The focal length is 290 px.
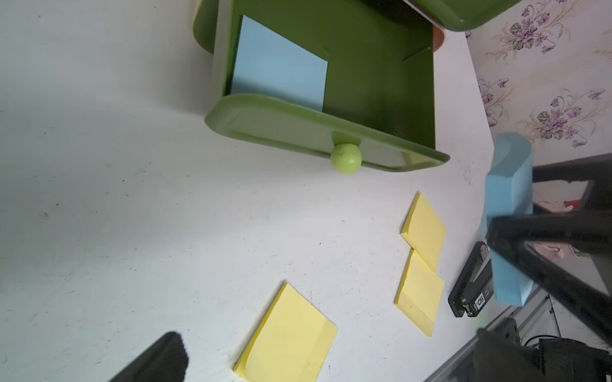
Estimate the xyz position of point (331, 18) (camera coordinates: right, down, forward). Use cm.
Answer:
(2.4, -14.5, 25.2)

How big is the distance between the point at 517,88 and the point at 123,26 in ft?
2.540

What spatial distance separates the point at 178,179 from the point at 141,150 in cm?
3.2

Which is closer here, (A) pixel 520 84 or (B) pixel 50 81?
(B) pixel 50 81

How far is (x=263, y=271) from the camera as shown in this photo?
0.269 meters

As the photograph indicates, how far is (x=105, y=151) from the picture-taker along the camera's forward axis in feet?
0.739

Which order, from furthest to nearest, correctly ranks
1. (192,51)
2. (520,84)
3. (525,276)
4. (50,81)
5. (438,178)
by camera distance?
(520,84) → (438,178) → (192,51) → (50,81) → (525,276)

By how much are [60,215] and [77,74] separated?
9.6cm

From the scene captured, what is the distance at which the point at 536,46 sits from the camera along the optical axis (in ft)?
1.963

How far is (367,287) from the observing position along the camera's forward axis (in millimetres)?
331

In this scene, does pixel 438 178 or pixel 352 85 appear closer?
pixel 352 85

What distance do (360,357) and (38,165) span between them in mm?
313

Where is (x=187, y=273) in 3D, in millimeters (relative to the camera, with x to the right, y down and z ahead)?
(-91, 60, 237)

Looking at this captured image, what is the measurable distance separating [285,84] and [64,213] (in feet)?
0.556

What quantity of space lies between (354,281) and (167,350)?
25.7cm

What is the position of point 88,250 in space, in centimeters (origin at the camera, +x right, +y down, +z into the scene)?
(-14.4, 3.7, 21.0)

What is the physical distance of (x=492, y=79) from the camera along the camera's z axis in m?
0.677

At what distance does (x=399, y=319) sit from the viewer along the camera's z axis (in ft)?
1.143

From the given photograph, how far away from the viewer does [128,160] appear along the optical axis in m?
0.231

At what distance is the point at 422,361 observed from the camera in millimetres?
356

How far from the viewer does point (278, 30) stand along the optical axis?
22.4cm

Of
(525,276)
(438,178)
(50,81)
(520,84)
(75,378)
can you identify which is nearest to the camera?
(525,276)

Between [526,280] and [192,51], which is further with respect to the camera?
[192,51]
